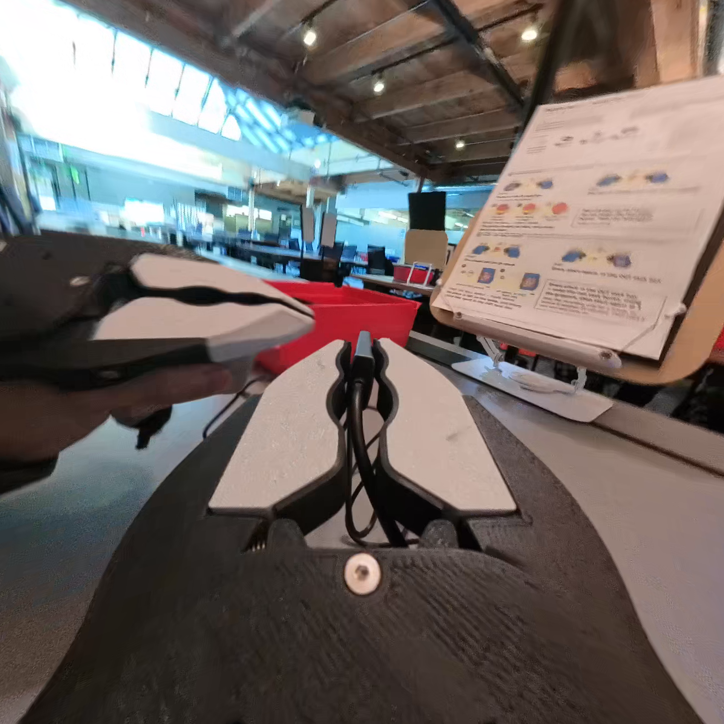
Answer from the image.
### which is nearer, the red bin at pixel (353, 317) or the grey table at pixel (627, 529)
grey table

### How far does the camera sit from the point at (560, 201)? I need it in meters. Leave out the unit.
0.456

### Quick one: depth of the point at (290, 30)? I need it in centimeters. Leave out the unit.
399.7

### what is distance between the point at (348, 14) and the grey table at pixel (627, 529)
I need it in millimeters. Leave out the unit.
5397

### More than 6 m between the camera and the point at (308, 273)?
No.

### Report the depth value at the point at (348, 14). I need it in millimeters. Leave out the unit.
3577

